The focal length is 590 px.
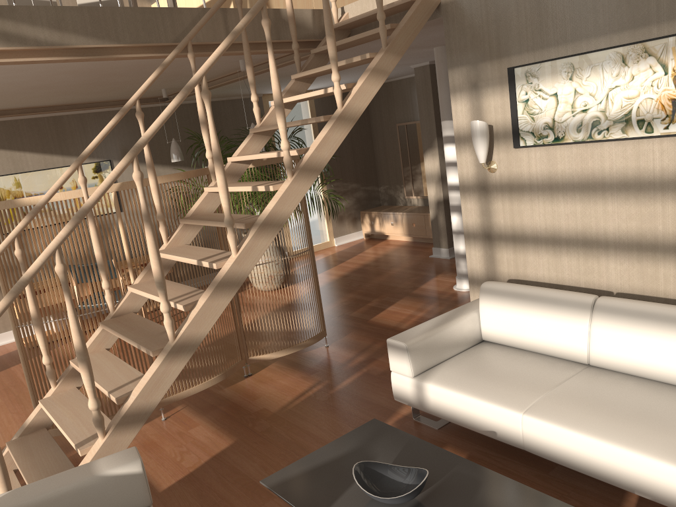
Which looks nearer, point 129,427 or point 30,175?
point 129,427

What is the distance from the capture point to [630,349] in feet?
9.43

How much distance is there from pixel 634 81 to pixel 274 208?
78.2 inches

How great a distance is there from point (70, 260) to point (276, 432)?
167 centimetres

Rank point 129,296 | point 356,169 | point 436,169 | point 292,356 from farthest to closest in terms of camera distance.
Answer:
1. point 356,169
2. point 436,169
3. point 292,356
4. point 129,296

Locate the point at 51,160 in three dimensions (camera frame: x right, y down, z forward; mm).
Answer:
(-3241, -1048, 6615)

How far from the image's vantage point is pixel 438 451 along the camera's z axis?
2652mm

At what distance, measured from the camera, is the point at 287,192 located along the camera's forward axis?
10.6 ft

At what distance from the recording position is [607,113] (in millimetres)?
3165

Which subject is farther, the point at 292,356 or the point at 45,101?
the point at 45,101

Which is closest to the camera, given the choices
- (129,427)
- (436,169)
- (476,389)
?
(129,427)

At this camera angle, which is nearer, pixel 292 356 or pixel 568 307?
pixel 568 307

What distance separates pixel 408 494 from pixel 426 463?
36 centimetres

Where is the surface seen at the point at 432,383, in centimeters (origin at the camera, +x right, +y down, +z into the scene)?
(51, 70, 316)

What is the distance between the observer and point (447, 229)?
7347mm

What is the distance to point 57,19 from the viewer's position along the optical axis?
3.41 m

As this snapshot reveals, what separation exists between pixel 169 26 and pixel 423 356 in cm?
265

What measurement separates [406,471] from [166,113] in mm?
1946

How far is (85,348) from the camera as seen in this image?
2.63 meters

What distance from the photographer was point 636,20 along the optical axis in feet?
9.70

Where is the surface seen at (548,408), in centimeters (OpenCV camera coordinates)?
(97, 72, 270)

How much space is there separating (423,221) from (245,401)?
15.8ft

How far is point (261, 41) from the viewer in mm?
4246
